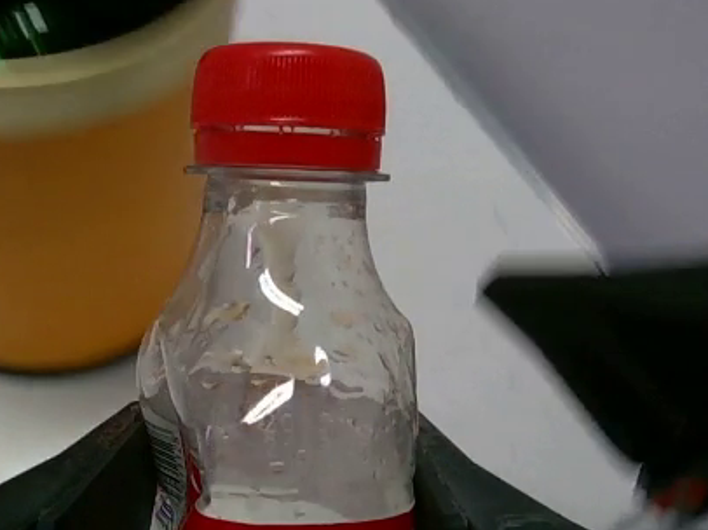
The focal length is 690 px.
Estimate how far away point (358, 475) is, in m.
0.106
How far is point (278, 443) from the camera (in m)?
0.104
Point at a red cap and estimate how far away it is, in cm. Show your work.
Location: (274, 103)
Opposite edges: (194, 101), (384, 110)
Size in pixels = √((384 − 194)² + (110 − 101)²) = 190 px
True size ≈ 3.1 cm
Depth = focal length × true size / size in pixels = 690 × 3.1 / 190 = 11.3 cm
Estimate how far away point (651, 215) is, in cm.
60.6
